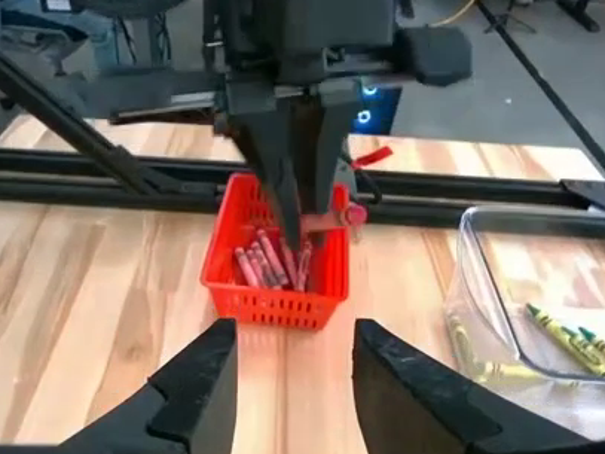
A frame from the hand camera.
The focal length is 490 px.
Answer true or false: the red crayon located at x=240, y=252 is to the right of the yellow-green crayon located at x=599, y=344.
False
In the camera's view, would moving the gripper a little to the left bring it sideways nearer to the yellow-green crayon located at x=599, y=344?
No
